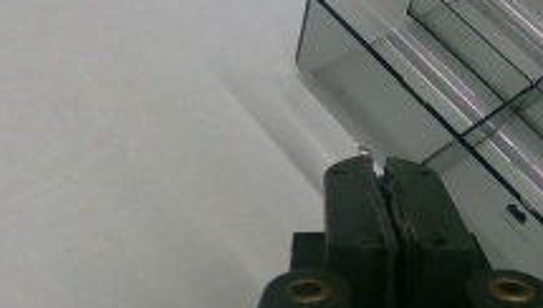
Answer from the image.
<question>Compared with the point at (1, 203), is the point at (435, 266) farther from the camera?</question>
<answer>No.</answer>
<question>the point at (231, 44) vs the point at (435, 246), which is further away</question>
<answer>The point at (231, 44).</answer>
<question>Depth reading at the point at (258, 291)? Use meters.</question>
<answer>0.164 m.</answer>
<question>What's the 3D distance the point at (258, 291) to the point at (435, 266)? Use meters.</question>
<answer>0.097 m.</answer>
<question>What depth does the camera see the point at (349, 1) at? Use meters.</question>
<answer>0.189 m.</answer>
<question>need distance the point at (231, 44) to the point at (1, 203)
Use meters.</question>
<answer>0.097 m.</answer>
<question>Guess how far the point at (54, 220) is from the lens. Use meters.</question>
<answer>0.169 m.</answer>
